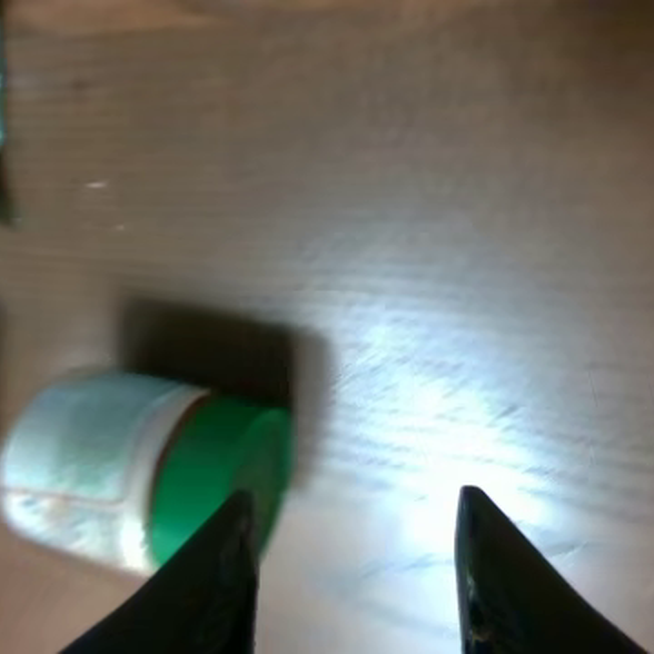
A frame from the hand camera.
Do we move right or left to line up with the green lid?
left
Tool tip moves 6 cm along its heading. Still short of the green lid afterwards?
yes
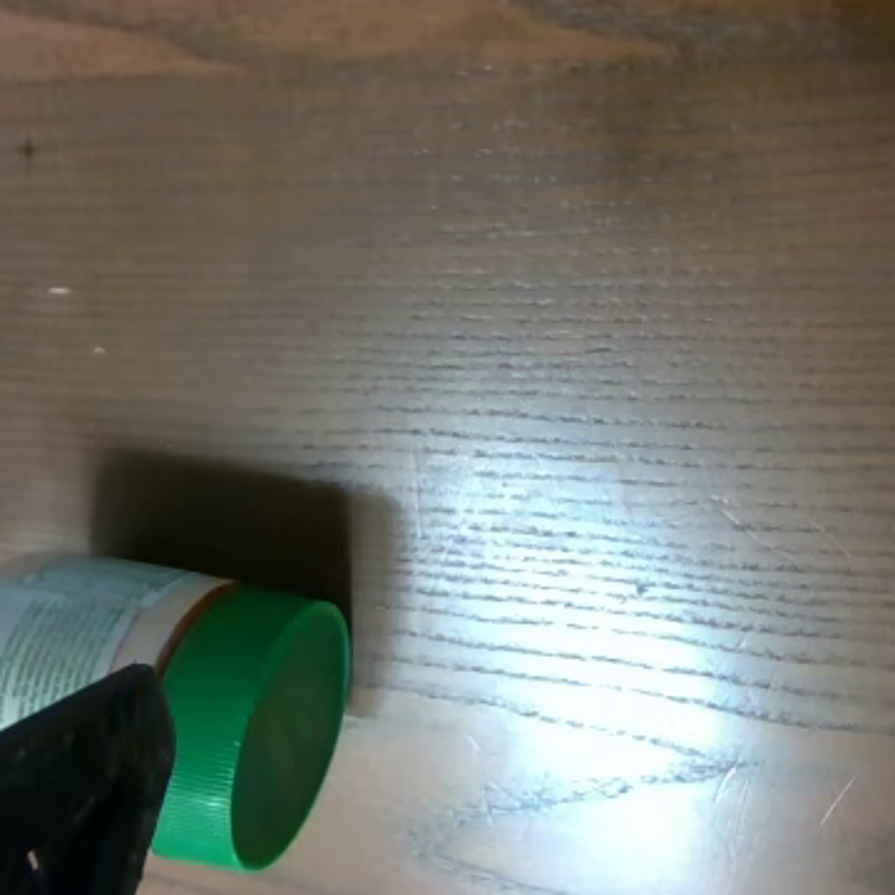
Do we move right or left to line up with the green lid?
left
Tool tip moves 10 cm along its heading. Still short of the green lid afterwards?
no
